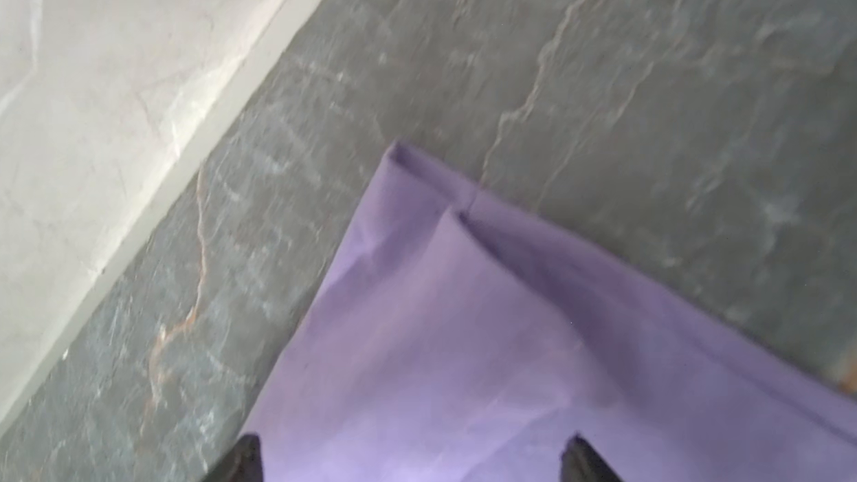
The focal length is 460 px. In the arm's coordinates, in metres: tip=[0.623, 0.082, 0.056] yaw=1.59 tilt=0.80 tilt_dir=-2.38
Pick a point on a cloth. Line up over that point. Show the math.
Cloth: pixel (384, 454)
Where the gripper would land: (482, 405)
Error right in the picture ≈ -0.031 m
Error up in the picture ≈ -0.018 m
Picture right, in the arm's axes = (cos(yaw), sin(yaw)) = (cos(1.59), sin(1.59)) = (-0.019, 1.000)
Picture up, in the arm's axes = (-sin(yaw), cos(yaw)) = (-1.000, -0.019)
Move = error right × picture right + error up × picture up = -0.031 × (-0.019, 1.000) + (-0.018) × (-1.000, -0.019) = (0.019, -0.031) m
Goal = tip + move = (0.623, 0.082) + (0.019, -0.031) = (0.642, 0.051) m
Distance to move = √(0.019² + (-0.031)²) = 0.036 m
Lined up to begin with (within 0.02 m)? 0.036 ≥ 0.02, so no
